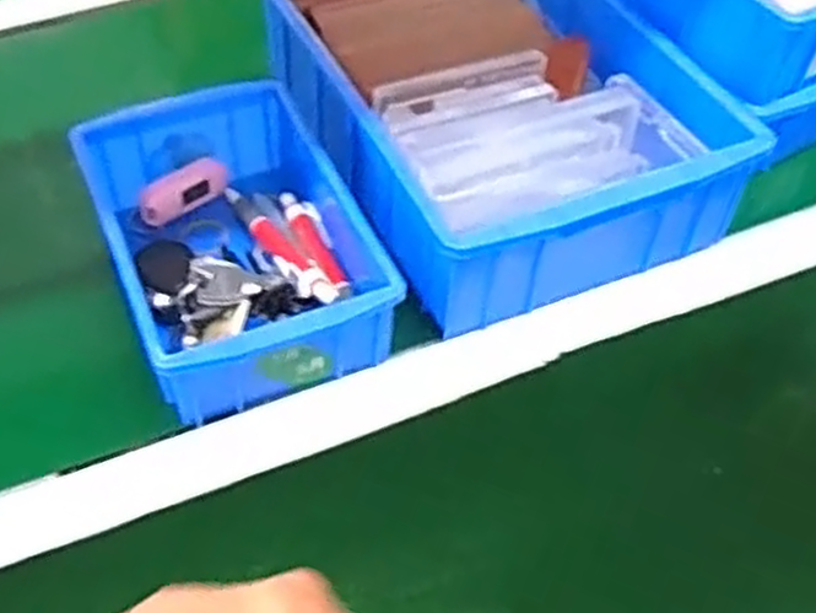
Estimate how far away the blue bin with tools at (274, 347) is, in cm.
57.3
